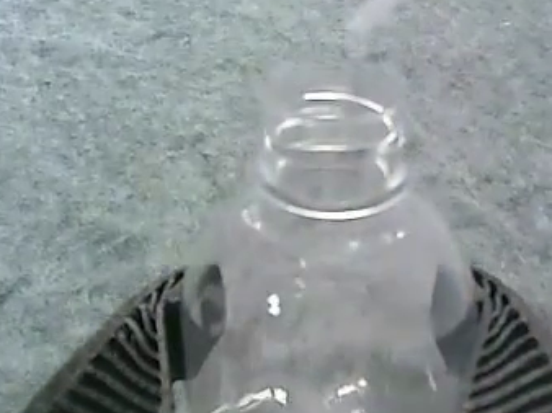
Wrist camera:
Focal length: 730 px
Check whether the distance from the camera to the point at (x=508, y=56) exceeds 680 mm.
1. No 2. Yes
1
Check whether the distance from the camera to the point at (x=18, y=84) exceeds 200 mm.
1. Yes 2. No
1
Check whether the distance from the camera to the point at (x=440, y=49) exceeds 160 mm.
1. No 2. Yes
2
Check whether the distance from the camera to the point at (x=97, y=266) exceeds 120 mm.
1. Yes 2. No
1
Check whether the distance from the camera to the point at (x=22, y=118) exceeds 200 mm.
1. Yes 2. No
1
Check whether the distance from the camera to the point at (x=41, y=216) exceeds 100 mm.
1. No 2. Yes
2
